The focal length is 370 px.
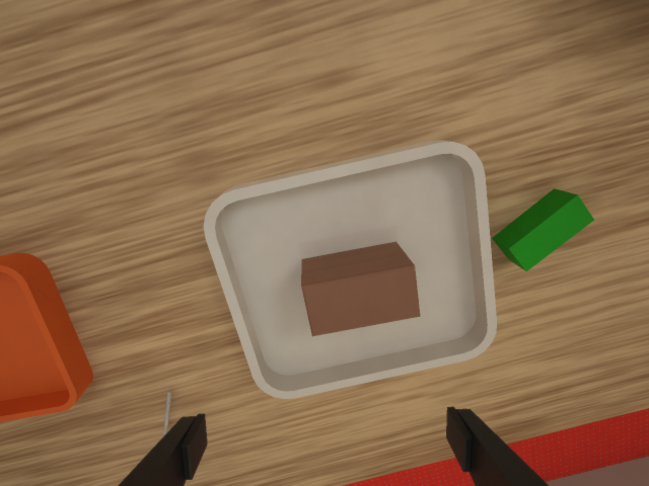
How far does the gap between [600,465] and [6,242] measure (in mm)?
1819

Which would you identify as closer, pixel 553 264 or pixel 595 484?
pixel 553 264

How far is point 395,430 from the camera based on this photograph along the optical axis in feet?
1.01

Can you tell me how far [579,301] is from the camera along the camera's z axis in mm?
279

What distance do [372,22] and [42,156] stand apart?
213 mm

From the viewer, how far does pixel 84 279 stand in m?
0.25

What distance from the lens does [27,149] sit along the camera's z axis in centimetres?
22.5

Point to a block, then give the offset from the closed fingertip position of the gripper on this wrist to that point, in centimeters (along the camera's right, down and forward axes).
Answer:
[359,289], offset (1.9, -3.3, 9.1)

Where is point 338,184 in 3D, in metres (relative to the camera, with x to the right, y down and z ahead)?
(0.009, -0.037, 0.239)

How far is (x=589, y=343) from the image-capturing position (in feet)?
0.96

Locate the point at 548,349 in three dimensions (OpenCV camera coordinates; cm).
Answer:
(17.5, 8.4, 29.1)

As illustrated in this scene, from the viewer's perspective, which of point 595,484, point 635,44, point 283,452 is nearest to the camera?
point 635,44

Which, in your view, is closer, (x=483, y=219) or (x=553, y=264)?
(x=483, y=219)

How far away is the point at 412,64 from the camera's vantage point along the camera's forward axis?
22.2cm

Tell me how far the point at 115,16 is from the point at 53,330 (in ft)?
0.64

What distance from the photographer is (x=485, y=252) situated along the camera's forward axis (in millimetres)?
240

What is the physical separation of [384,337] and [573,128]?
188mm

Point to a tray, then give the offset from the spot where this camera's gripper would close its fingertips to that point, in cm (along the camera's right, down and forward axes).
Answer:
[351,219], offset (1.7, -7.5, 12.6)

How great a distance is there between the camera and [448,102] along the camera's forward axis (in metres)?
0.23
